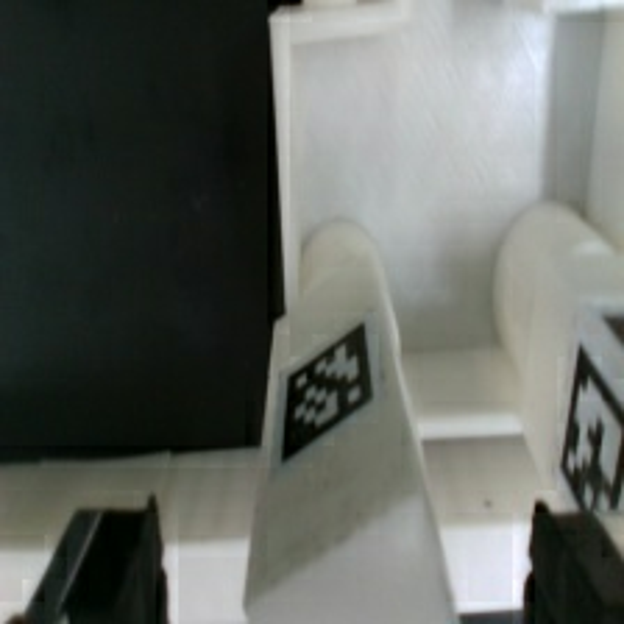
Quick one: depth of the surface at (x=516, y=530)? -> That's 14.7 cm.
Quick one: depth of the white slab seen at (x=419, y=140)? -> That's 14.2 cm.
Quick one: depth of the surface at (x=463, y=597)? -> That's 15.1 cm.
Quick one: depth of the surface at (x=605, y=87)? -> That's 13.7 cm.
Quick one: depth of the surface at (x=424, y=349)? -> That's 15.9 cm.
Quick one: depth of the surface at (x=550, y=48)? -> That's 13.6 cm.
